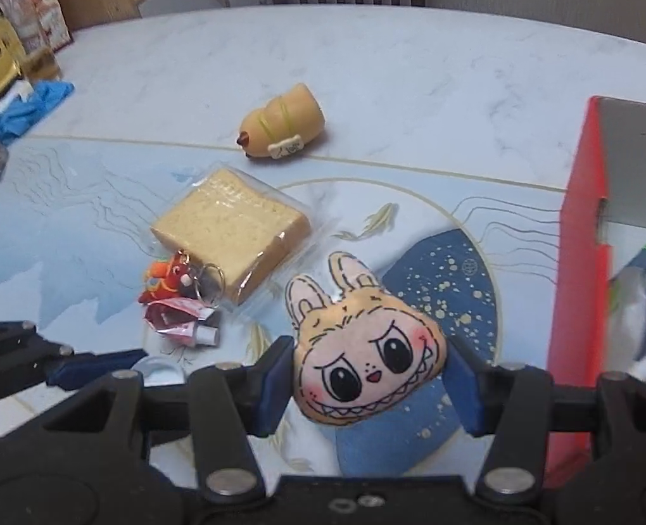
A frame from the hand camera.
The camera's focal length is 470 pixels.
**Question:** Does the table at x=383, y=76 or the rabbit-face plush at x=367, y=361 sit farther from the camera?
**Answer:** The table.

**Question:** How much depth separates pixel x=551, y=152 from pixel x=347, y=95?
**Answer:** 0.097 m.

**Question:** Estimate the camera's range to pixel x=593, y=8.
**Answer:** 0.972 m.

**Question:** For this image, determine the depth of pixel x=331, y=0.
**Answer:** 1.185 m.

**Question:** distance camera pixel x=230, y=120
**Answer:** 0.473 m.

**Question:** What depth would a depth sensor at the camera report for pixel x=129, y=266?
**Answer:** 0.380 m.

